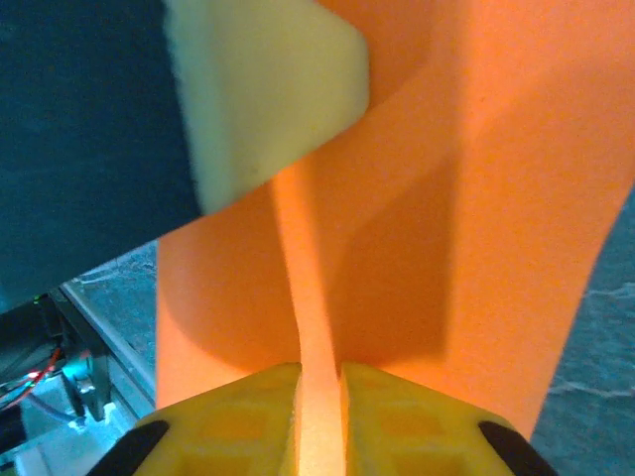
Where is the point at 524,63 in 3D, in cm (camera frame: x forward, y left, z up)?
(6.5, -3.4, 2.9)

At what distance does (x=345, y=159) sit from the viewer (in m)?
0.085

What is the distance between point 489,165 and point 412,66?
0.93 inches

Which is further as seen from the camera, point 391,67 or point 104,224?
point 391,67

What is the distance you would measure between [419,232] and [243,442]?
0.166 feet

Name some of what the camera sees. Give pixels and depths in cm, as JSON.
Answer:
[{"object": "orange paper", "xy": [466, 198], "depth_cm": 7.4}]

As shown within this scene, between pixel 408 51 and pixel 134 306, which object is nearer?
pixel 408 51

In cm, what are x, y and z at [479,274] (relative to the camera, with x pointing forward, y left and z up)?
(7.6, -3.1, -0.8)

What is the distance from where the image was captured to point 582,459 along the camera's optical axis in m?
0.073

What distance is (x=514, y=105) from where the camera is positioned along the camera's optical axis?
2.63 inches

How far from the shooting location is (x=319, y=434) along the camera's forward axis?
114 mm

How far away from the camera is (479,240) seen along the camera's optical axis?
0.246ft

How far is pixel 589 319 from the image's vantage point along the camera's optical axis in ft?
0.225

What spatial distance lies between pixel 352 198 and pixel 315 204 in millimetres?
10

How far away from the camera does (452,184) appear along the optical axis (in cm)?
7.5

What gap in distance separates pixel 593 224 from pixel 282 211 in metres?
0.065

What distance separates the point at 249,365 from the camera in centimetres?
12.7

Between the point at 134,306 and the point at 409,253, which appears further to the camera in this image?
the point at 134,306
